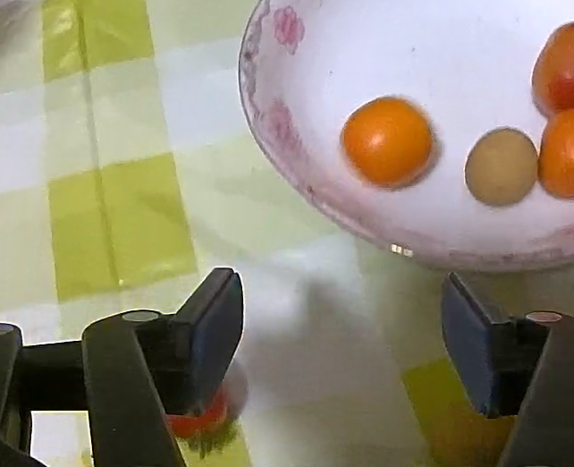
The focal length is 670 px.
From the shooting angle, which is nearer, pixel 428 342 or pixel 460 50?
pixel 428 342

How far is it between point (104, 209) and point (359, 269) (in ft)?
0.339

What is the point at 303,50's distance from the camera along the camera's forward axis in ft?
0.909

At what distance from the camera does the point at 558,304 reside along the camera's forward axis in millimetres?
230

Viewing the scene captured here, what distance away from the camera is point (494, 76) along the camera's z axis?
27.6 cm

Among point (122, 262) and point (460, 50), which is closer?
point (122, 262)

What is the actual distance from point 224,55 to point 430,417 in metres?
0.182

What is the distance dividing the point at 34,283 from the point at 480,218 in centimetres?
17.1

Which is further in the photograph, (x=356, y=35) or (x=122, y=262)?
(x=356, y=35)

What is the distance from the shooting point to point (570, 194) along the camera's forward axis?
229 mm

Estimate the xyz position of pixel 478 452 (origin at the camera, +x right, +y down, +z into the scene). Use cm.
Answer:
(6.1, 7.4, 20.7)

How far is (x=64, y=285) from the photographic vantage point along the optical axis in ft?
0.804

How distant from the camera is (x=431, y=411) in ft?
0.713

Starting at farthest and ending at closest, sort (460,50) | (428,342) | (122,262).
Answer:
(460,50)
(122,262)
(428,342)

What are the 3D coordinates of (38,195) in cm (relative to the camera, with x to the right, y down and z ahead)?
(-10.3, -1.3, 26.6)

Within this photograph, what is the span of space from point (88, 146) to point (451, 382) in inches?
6.88

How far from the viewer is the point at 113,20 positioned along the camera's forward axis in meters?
0.312

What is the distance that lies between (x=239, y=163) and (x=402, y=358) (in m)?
0.102

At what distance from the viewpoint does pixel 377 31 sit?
0.288 m

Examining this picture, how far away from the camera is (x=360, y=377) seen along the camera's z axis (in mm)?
225

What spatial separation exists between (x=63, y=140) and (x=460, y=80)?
0.174m

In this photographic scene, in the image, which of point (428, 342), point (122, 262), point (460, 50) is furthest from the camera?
point (460, 50)

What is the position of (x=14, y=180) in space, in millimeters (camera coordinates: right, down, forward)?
(-117, -20, 269)
